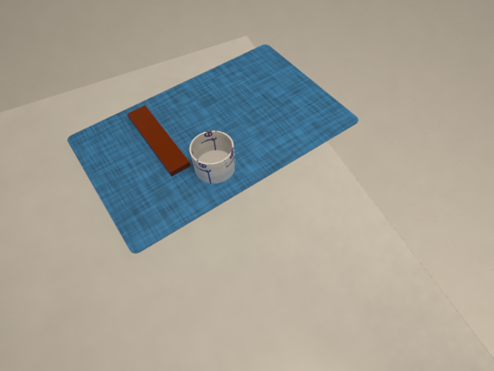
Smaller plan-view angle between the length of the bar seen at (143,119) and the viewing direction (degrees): 31
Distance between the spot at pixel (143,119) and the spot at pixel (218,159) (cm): 13.0
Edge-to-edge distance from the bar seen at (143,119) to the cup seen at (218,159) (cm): 0.6
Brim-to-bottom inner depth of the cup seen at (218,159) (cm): 3.5
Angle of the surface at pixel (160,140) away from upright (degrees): 90
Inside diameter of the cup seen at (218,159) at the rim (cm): 5.1
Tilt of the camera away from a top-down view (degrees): 35
